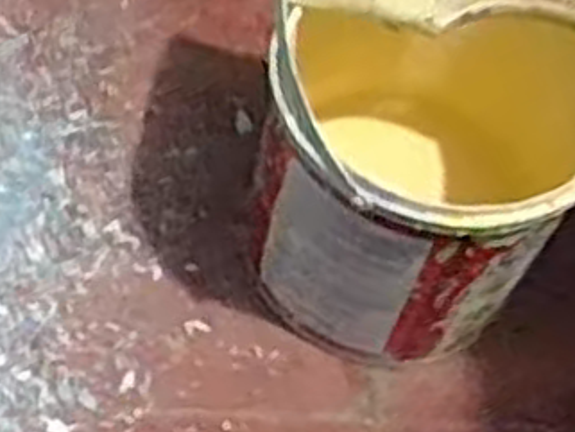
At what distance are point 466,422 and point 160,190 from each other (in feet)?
0.805

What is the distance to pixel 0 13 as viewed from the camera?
0.865 meters

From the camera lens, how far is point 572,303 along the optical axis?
2.736 ft

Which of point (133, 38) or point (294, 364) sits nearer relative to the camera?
point (294, 364)

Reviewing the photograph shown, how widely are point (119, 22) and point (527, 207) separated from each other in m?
0.370

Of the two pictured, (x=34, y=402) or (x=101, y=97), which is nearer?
(x=34, y=402)

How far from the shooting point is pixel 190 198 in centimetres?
81.5

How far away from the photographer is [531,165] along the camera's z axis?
2.612 feet

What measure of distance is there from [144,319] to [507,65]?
268mm

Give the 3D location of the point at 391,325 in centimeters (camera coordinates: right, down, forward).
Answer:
(5.9, 6.3, 71.5)

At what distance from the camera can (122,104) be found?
83.8 cm

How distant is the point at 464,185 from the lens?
83.1 centimetres

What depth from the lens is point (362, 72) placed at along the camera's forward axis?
805 mm

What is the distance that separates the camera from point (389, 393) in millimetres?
757

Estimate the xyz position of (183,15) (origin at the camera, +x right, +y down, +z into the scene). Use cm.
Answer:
(-7.5, -14.6, 87.7)

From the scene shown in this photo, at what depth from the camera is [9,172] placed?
79.9 centimetres

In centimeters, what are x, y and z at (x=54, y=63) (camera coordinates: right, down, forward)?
(-16.5, -10.9, 85.0)

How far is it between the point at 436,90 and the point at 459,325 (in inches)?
5.85

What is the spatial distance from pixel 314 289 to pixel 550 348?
214 mm

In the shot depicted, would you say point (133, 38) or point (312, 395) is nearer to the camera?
point (312, 395)

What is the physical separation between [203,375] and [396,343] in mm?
119
